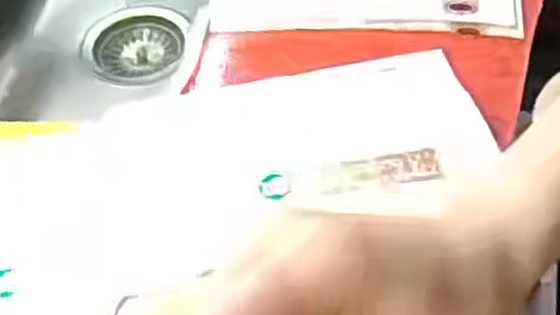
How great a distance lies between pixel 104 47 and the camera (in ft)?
2.28

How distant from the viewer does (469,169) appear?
17.47 inches

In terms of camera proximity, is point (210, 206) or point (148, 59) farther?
point (148, 59)

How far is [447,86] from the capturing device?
1.632ft

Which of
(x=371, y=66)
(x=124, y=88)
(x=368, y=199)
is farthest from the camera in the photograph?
(x=124, y=88)

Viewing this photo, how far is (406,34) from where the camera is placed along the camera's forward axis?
542 mm

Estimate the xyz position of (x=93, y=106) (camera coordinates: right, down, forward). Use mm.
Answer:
(-160, -44, 666)

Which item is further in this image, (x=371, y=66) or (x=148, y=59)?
(x=148, y=59)

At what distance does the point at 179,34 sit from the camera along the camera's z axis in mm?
713

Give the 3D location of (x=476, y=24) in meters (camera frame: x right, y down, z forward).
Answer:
(0.138, -0.094, 0.545)

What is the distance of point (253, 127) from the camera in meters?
0.47

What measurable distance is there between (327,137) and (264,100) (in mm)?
58

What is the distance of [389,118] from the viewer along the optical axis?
0.48m

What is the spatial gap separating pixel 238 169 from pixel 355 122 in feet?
0.26

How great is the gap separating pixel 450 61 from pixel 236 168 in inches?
6.81

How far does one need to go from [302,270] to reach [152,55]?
50.5cm

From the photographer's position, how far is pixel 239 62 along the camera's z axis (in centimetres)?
53.1

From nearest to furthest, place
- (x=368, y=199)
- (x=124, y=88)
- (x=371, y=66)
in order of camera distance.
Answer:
(x=368, y=199) < (x=371, y=66) < (x=124, y=88)

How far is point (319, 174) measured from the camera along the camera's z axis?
0.45m

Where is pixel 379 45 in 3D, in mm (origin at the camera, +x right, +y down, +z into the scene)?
(69, -77, 535)

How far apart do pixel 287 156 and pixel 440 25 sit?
0.17m

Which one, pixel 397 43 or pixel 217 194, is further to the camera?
pixel 397 43

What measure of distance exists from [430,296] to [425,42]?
32.6 centimetres
